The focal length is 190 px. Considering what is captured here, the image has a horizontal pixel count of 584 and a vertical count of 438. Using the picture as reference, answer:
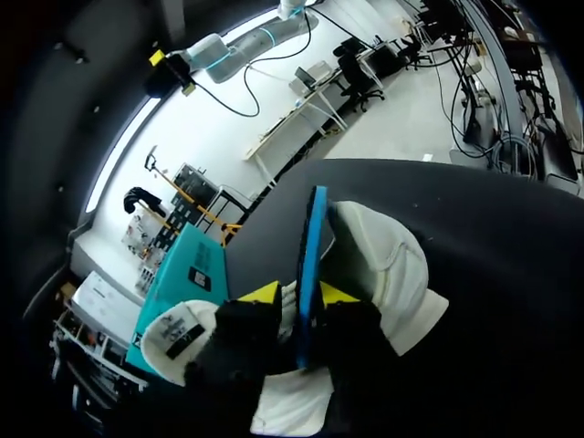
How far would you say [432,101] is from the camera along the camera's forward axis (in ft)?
4.846

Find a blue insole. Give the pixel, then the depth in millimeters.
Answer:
[310, 256], 98 millimeters

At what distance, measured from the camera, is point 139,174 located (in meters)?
2.280

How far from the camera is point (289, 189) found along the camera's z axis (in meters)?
0.532

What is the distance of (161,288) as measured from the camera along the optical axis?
0.241 meters

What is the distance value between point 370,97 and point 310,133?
1.310m

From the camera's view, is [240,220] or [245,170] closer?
[245,170]

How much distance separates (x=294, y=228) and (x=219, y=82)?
21.02 inches

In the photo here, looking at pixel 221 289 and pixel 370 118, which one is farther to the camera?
pixel 370 118

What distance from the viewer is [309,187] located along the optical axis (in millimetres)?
446

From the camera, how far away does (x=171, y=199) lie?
8.397 feet

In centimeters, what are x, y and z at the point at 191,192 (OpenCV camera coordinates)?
(-142.5, -31.3, 232.7)

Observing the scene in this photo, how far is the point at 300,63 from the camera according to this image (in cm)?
264.4

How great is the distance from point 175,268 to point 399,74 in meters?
4.487

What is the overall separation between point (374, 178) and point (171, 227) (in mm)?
2741

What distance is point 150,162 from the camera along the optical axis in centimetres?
176.9

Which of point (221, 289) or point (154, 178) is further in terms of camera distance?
point (154, 178)

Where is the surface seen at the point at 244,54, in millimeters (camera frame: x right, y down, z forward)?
(-172, -532, 452)

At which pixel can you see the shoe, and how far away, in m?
(388, 265), 0.095 m
